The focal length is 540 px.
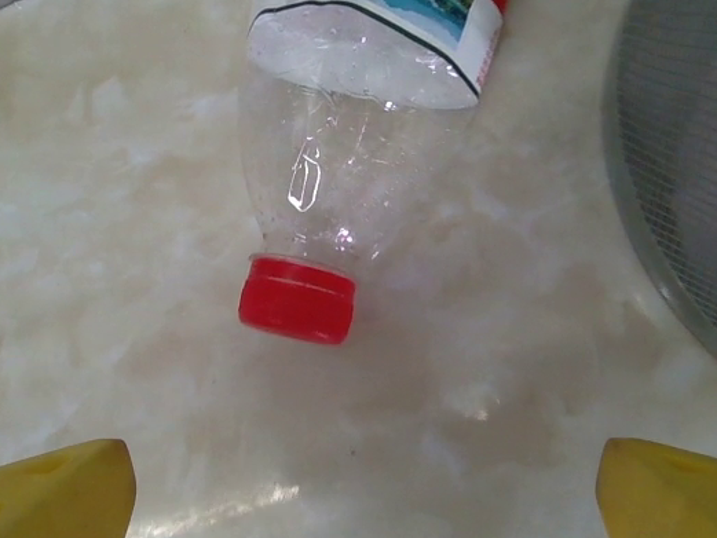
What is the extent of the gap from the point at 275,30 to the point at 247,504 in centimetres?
15.0

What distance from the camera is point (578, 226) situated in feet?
0.584

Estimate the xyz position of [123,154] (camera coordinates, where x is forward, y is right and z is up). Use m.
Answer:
(0.198, -0.086, 0.042)

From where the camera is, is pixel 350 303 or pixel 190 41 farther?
pixel 190 41

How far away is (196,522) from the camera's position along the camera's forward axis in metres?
0.178

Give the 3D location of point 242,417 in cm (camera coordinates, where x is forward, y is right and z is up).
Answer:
(18.1, -3.8, -4.9)

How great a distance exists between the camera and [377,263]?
0.183 meters

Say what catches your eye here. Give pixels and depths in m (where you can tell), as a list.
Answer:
- clear plastic bottle [362, 119]
- red cap [297, 300]: 0.149 m

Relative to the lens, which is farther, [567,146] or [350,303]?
[567,146]

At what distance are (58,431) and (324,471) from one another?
0.094m

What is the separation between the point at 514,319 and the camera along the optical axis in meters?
0.176

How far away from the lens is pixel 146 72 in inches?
7.94

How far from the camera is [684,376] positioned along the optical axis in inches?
6.62

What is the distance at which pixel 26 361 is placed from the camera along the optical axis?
0.192m

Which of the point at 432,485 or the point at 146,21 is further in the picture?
the point at 146,21

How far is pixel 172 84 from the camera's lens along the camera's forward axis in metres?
0.200

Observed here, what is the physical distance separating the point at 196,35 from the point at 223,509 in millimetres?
169

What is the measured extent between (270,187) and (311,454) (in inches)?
3.60
